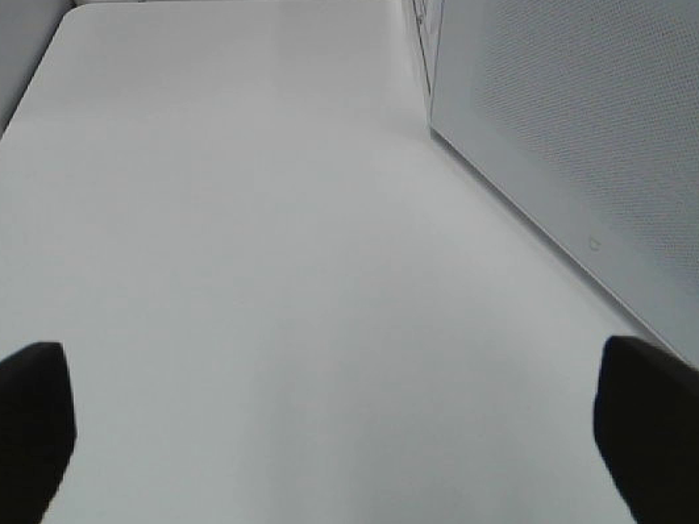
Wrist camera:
[request] What's the camera's distance to the surface at 148,45? I need it in mm.
[reply] 605
[request] Tell which is farther away: the surface at 683,225 or the surface at 387,52.
[reply] surface at 387,52
[request] In terms of depth, which comes first from the camera: the white panel at 602,127 or the surface at 686,75?
[reply] surface at 686,75
[request] what is distance of the white table at 261,220 to the camera
I need it in mm.
[reply] 456
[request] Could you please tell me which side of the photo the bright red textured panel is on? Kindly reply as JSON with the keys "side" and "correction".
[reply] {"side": "right", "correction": "The textured panel is light grey, not bright red."}
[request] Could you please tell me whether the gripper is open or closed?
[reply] It is open.
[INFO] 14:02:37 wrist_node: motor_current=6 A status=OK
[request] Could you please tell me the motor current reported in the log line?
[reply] The reported motor current is 6 A.
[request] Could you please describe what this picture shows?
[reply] The picture shows a mostly bare, pale grey-white surface with a light grey, finely textured panel at the upper right and two dark gripper fingers at the lower left and right edges.
